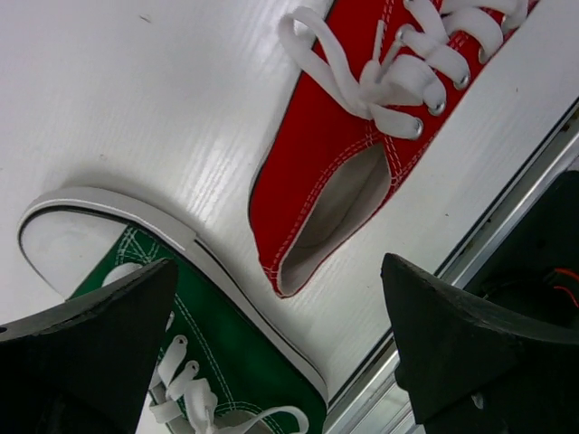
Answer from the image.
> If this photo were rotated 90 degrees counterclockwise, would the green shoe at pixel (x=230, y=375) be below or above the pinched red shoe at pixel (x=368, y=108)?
below
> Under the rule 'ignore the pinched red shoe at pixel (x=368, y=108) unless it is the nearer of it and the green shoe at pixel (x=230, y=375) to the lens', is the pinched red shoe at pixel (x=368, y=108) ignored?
no
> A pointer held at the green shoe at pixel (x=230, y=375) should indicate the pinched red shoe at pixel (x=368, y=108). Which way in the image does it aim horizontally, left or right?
right
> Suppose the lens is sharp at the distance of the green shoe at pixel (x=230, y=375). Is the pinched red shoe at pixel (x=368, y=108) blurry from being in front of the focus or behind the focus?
in front of the focus
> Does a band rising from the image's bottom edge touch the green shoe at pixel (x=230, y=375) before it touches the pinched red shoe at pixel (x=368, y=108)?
yes
